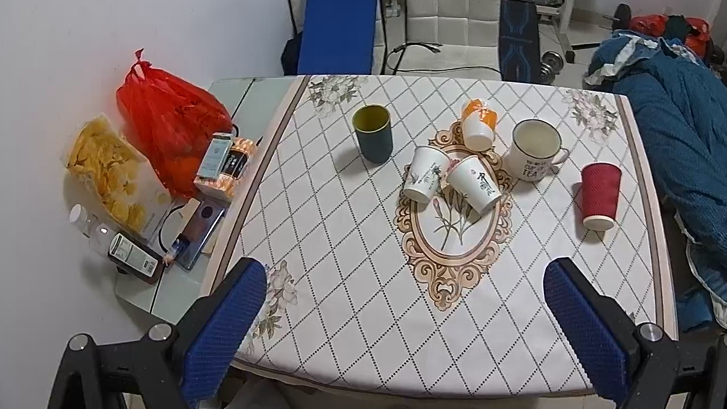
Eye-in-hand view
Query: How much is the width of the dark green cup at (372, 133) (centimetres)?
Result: 6.5 centimetres
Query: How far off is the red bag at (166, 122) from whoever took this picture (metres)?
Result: 0.590 metres
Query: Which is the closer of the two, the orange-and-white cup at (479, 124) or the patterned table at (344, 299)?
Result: The patterned table
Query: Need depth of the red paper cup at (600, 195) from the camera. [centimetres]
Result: 53.2 centimetres
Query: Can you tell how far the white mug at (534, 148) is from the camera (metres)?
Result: 0.579 metres
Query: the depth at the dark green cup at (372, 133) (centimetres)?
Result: 60.1 centimetres
